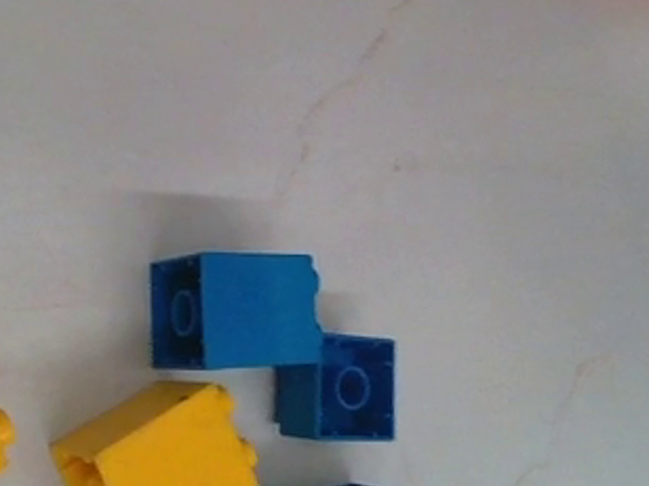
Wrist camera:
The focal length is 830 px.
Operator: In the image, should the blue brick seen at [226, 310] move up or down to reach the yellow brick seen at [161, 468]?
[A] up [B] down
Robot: [B]
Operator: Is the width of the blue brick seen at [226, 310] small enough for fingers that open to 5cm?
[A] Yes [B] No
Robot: [A]
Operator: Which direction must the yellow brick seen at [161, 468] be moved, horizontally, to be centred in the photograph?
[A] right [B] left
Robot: [A]
